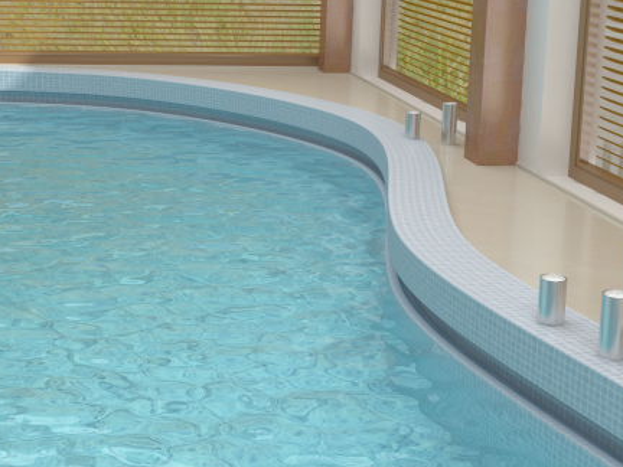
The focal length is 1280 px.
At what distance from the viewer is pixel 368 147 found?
1005 cm

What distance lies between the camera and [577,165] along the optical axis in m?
8.83

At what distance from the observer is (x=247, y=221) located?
843 cm

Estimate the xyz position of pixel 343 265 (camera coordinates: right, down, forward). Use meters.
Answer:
(0.19, 0.18, 7.50)

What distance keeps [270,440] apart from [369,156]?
5.17m

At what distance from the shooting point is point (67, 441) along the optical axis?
4.96 meters

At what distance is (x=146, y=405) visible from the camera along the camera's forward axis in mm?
5344

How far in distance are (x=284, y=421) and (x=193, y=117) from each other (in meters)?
7.32

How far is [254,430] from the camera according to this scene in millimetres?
5160

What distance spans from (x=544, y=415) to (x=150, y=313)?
2.10 m

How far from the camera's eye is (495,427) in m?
5.31

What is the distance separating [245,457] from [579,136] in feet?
15.2

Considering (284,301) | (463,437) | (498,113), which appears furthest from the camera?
(498,113)

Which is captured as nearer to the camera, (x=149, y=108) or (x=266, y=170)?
(x=266, y=170)

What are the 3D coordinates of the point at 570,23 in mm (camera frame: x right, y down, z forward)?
(1756, -1426, 8695)

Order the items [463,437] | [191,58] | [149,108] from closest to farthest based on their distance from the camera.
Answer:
1. [463,437]
2. [149,108]
3. [191,58]

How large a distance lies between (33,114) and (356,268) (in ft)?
18.6

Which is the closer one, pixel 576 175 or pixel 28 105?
pixel 576 175

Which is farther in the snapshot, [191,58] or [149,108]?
[191,58]

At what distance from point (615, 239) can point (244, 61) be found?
756 centimetres

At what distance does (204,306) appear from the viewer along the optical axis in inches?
262

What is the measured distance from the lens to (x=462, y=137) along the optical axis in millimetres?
10315

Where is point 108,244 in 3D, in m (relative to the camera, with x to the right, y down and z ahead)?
(-1.23, 0.07, 7.73)
